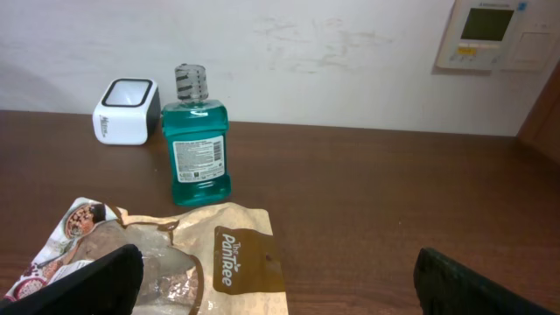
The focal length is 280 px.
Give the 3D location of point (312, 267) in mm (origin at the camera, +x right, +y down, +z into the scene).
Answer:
(37, 117, 299)

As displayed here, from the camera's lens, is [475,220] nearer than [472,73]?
Yes

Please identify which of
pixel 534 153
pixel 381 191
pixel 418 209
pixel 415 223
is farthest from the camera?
pixel 534 153

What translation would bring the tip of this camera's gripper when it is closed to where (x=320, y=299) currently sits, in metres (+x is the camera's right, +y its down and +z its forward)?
(0.041, 0.100, 0.172)

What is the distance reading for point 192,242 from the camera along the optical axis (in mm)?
284

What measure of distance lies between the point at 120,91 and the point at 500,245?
63.1cm

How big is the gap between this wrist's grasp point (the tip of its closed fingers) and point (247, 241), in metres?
0.201

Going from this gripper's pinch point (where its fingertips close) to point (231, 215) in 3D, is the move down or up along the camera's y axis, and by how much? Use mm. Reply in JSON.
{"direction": "down", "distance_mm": 34}

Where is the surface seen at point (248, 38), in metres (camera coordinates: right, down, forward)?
(-0.057, -0.229, 0.552)

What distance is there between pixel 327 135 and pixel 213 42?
296mm

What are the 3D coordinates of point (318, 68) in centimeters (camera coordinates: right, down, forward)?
(8.5, -18.0, 58.2)

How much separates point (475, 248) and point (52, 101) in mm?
810

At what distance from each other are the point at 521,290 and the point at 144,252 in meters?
0.378

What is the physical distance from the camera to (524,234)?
36.4 cm

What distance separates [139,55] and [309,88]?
35.0 cm

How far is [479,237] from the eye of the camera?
35.3 cm

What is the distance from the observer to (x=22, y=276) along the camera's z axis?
0.261 metres

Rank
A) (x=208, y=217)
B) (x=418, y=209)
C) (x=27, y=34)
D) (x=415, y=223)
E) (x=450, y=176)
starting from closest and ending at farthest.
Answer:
(x=208, y=217), (x=415, y=223), (x=418, y=209), (x=450, y=176), (x=27, y=34)

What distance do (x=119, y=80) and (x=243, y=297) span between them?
1.604ft

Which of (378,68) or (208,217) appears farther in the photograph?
(378,68)

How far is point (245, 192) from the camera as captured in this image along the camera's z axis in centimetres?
40.6

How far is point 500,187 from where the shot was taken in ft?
1.511

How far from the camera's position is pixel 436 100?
24.36 inches

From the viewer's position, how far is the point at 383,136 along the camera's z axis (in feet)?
2.009

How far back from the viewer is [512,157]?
0.563 meters

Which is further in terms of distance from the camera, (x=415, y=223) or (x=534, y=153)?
(x=534, y=153)

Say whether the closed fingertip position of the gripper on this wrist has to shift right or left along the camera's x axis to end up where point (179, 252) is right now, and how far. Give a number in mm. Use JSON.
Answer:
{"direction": "left", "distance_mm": 93}
